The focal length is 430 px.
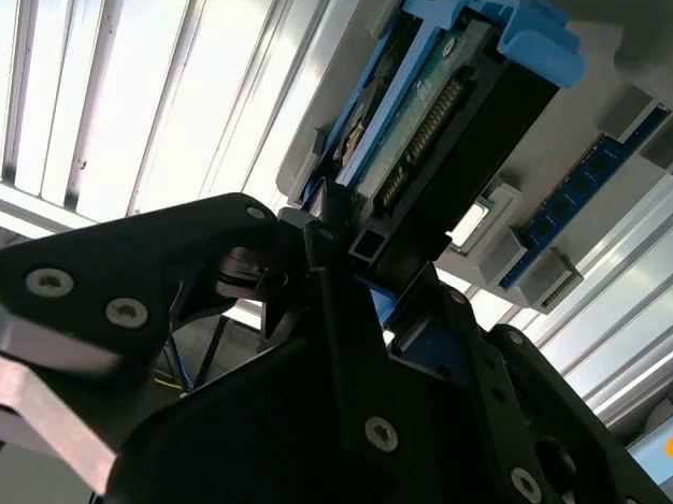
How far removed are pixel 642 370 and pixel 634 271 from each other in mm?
109

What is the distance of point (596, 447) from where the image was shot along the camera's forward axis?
8.8 cm

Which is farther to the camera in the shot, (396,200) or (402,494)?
(396,200)

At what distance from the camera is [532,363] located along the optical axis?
0.354 feet

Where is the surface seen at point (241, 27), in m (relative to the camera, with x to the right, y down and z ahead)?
(-0.051, -0.121, 0.228)

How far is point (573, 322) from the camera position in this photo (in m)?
0.33

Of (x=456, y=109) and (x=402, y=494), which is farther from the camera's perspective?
(x=456, y=109)

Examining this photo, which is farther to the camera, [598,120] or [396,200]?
[598,120]

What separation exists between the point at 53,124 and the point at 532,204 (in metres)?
0.30

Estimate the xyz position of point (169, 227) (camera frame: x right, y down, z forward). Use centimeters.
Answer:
(-3.5, -0.5, 9.0)

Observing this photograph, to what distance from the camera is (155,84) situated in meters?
0.24

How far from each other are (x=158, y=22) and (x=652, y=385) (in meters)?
0.46

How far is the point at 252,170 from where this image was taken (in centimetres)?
27.2

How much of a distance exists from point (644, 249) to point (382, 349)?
29.6 centimetres

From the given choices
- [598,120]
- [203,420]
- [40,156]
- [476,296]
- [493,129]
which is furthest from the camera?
[476,296]

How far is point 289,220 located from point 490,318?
0.26 metres

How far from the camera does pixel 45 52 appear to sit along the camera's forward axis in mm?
238

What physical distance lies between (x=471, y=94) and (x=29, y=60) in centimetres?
26.4

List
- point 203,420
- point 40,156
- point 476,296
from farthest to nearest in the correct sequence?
point 476,296 > point 40,156 > point 203,420

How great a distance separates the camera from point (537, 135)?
0.24 m

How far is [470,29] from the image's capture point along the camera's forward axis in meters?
0.10

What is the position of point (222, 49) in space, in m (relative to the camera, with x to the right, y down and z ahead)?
(-0.063, -0.112, 0.234)

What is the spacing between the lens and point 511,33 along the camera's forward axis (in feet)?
0.27
